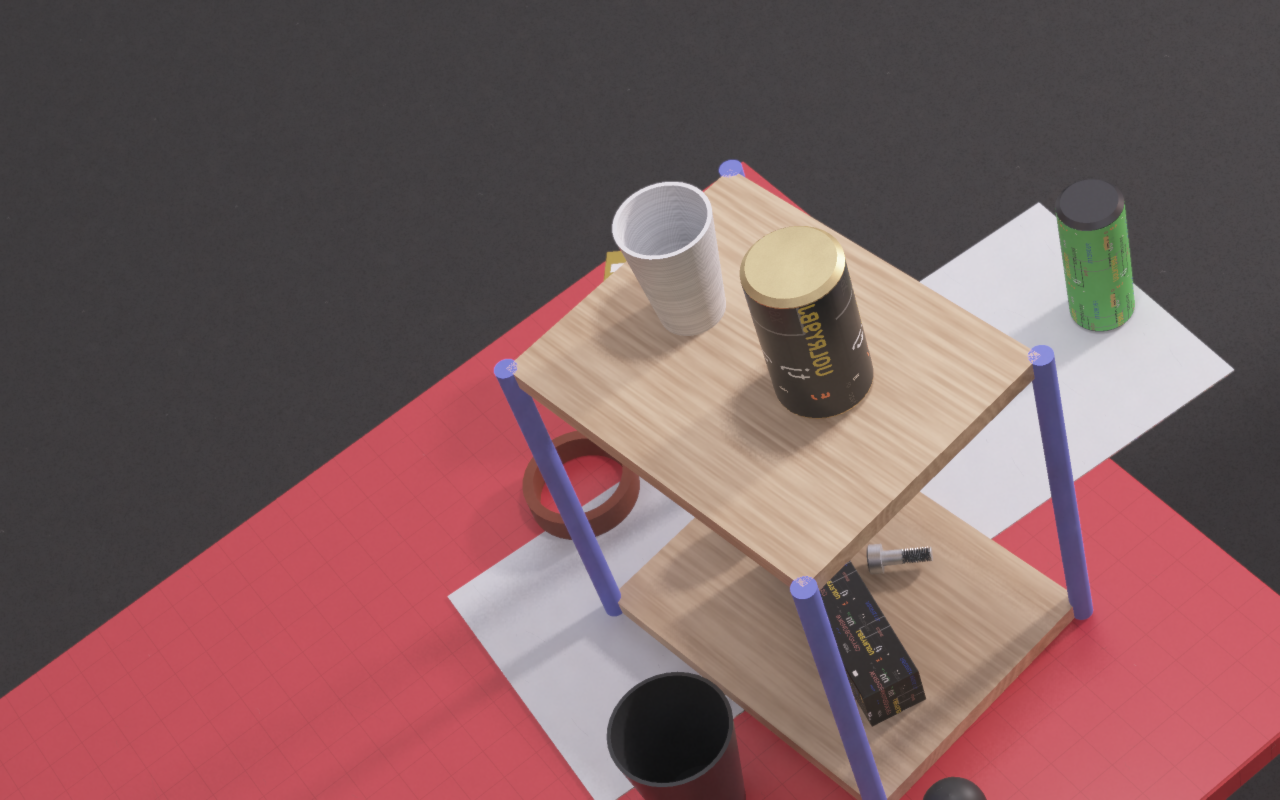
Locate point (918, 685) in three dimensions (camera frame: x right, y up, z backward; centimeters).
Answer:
(20.2, -20.7, -164.5)

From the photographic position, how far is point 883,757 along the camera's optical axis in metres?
1.64

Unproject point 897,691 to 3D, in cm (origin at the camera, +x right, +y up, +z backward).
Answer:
(18.6, -21.1, -164.0)

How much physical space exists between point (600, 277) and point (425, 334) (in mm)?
891

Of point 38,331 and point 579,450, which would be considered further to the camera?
point 38,331

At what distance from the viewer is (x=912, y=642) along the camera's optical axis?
169.6 cm

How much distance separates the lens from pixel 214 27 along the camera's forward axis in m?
3.35

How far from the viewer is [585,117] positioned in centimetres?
304.7

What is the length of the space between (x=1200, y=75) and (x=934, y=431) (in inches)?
60.70

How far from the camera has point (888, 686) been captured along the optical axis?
163.0 cm

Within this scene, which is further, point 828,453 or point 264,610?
point 264,610

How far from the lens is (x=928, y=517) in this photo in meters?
1.76

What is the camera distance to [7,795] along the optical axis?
1.83m

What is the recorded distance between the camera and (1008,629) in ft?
5.52

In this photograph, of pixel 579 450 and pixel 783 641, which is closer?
pixel 783 641

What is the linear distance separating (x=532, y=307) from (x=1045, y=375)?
1.46 meters

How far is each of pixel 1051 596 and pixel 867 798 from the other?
0.22 metres

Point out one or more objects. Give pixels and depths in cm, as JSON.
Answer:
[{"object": "bolt", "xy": [894, 557], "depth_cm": 172.6}]
